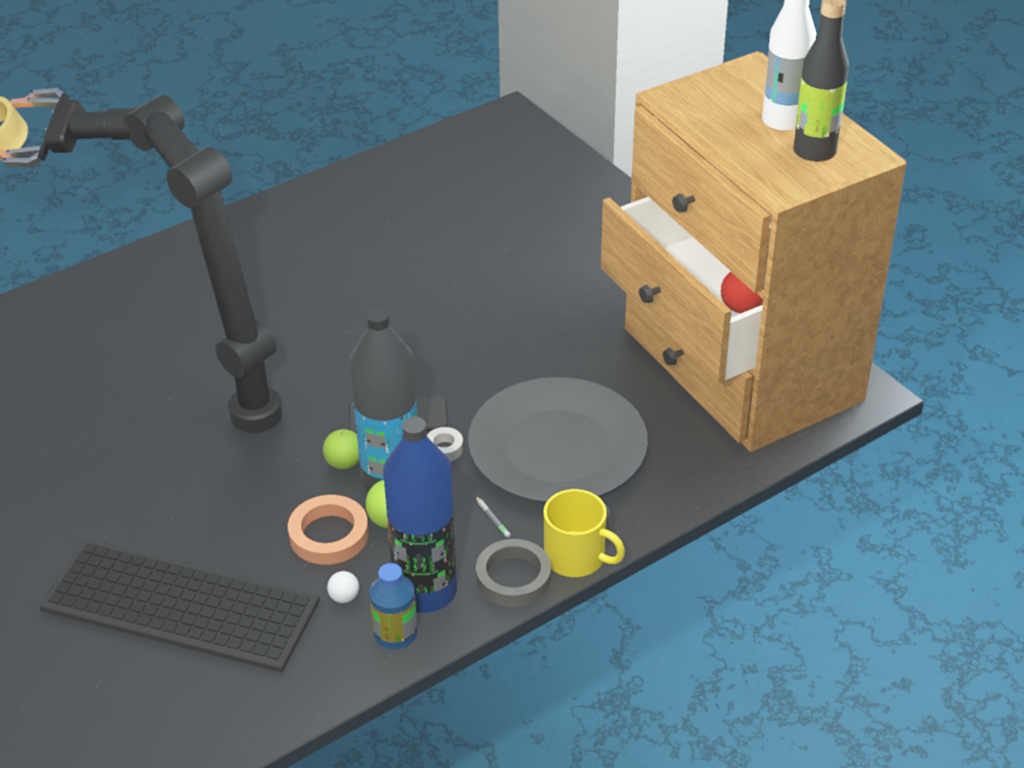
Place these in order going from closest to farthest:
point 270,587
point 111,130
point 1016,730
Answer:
point 270,587 < point 111,130 < point 1016,730

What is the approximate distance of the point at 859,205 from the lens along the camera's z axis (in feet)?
7.69

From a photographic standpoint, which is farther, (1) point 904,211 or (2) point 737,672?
(1) point 904,211

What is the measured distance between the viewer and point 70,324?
110.02 inches

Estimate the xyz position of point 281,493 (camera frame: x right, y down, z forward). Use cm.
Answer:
(-33.6, 16.0, 250.5)

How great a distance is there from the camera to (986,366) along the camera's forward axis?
3825 millimetres

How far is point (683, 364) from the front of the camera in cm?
262.1

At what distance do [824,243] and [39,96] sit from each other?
1.23m

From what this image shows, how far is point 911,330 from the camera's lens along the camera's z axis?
3919 mm

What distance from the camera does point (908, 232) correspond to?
4.19m

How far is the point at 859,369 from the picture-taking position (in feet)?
8.46

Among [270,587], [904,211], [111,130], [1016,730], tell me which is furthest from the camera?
[904,211]

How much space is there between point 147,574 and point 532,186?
1.07m

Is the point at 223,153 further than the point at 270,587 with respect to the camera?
Yes

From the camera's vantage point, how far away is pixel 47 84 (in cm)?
473.1

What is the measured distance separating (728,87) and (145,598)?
109.7 cm

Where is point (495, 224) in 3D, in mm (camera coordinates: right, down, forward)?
(-29, -277, 2981)

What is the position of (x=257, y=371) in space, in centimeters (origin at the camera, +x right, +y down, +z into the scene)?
(-37.7, -1.9, 254.2)

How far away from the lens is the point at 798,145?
7.704ft

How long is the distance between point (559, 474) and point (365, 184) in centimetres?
80.9

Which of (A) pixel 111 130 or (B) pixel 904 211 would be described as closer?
(A) pixel 111 130

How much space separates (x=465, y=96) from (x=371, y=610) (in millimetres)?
2629

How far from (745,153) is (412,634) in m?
0.80
